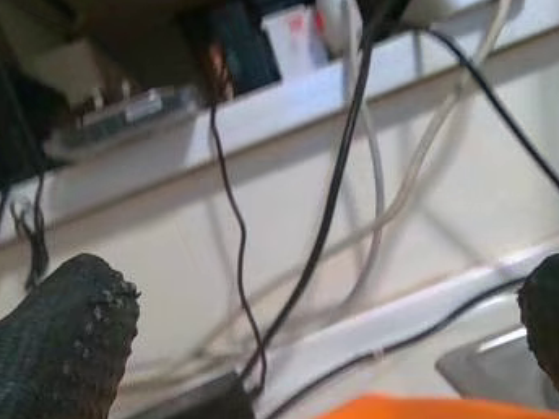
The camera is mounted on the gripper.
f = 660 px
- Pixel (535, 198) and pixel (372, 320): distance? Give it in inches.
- 6.9 inches
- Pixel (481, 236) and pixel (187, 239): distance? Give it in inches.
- 10.0 inches
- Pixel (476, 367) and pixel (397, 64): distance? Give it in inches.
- 9.6 inches
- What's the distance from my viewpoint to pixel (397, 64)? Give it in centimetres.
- 53.4 centimetres
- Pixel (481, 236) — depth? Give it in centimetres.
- 56.8 centimetres
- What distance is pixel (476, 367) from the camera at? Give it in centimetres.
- 44.8 centimetres
